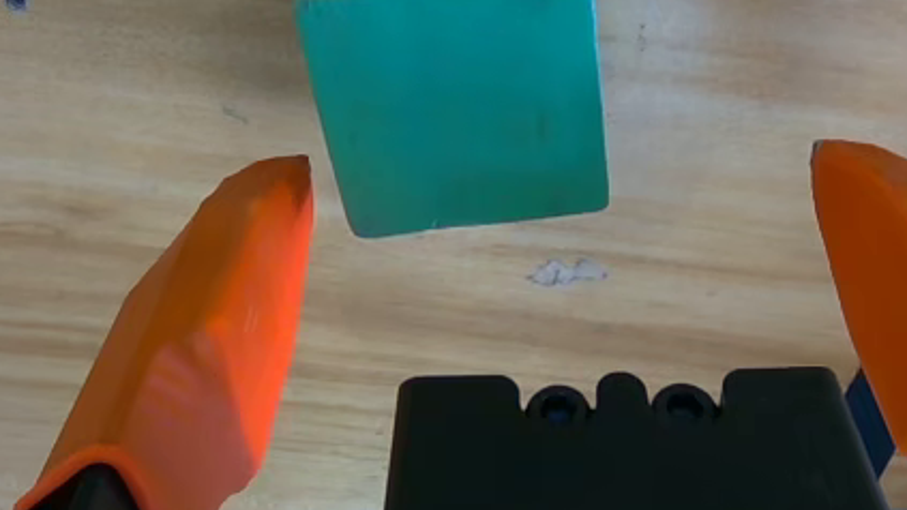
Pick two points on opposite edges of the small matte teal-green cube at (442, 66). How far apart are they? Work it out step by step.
Real span: about 4.0 cm
Endpoints: (311, 83), (597, 48)
Span in the image = sqrt((597 - 311)^2 + (83 - 48)^2) = 288 px
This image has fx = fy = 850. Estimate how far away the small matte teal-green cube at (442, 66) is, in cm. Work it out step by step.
Distance = focal length * real span / span in the image = 850 * 4.0 / 288 = 11.8 cm
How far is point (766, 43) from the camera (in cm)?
16.2
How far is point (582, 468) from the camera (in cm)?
7.1
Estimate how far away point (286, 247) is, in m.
0.120
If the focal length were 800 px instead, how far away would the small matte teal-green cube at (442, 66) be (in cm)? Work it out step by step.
Distance = focal length * real span / span in the image = 800 * 4.0 / 288 = 11.1 cm
